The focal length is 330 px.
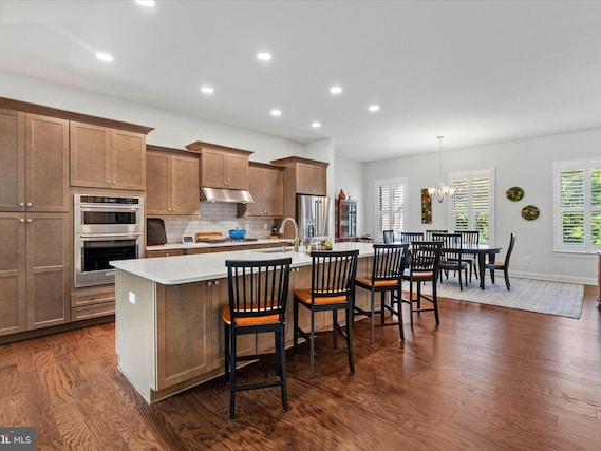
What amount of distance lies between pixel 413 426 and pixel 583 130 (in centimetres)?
712

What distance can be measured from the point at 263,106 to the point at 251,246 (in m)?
2.30

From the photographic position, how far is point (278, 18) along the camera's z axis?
2.84 m

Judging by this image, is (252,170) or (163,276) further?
(252,170)

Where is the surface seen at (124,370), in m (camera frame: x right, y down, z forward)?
(-1.46, 1.20, 2.69)

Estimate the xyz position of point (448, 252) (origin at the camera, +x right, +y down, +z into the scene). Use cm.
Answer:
(279, 52, 615)

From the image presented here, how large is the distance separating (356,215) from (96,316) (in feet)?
20.3

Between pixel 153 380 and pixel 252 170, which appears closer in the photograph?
pixel 153 380

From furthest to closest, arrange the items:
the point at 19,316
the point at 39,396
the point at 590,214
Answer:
the point at 590,214 > the point at 19,316 > the point at 39,396

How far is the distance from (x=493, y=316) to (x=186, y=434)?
3995 millimetres

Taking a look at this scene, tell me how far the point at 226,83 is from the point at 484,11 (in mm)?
2910

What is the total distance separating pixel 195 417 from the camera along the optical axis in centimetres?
212

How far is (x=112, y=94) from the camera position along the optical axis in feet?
15.0

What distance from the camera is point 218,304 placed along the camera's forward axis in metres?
2.54

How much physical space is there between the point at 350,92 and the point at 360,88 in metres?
0.19

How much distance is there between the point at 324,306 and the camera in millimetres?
2688

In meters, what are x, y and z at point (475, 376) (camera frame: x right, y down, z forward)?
(1.44, 1.24, 2.67)

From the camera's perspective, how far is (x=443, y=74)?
12.9 feet

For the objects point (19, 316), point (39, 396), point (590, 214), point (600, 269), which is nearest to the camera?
point (39, 396)

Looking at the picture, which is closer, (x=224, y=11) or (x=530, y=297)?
(x=224, y=11)

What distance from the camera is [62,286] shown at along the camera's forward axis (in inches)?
146

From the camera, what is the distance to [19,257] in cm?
345

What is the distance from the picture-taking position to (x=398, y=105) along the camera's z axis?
4.98 m
